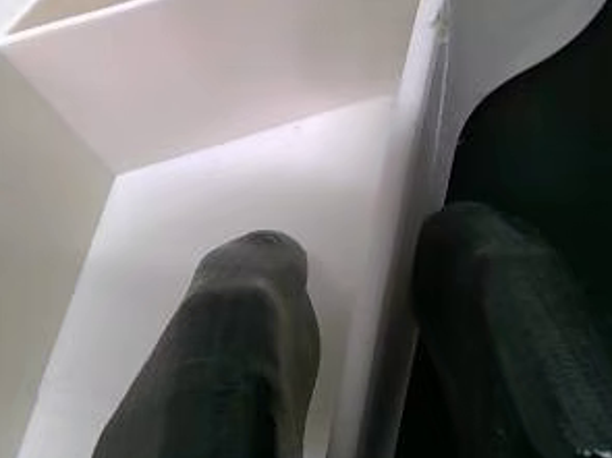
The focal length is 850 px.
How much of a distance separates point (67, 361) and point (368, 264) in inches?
2.49

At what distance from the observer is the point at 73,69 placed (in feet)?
0.41

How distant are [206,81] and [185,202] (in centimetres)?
2.1

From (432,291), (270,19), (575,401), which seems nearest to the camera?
(575,401)

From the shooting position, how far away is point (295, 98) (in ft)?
0.43

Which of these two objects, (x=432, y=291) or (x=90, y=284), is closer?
(x=432, y=291)

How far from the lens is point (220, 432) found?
0.06m

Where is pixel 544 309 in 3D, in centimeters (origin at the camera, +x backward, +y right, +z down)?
(-7.0, 2.0, 0.7)

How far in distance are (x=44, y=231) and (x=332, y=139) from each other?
0.155 ft

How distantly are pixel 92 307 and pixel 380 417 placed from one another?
6.4 centimetres

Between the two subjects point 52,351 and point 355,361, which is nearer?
point 355,361

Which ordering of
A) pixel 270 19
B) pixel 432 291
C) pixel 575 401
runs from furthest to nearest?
1. pixel 270 19
2. pixel 432 291
3. pixel 575 401

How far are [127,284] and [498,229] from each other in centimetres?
7.1

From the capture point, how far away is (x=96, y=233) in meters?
0.14

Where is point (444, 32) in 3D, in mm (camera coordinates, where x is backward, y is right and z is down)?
(-97, 16, -23)

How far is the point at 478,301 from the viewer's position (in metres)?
0.07

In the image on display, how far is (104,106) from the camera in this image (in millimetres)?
132

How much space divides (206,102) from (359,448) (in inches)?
2.66

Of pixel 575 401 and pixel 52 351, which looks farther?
pixel 52 351

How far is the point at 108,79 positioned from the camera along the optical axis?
127mm

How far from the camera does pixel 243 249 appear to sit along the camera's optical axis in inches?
3.38

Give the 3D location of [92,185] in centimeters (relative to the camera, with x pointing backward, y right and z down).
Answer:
(-14.1, -3.6, -0.7)

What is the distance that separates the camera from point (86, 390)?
0.13 meters
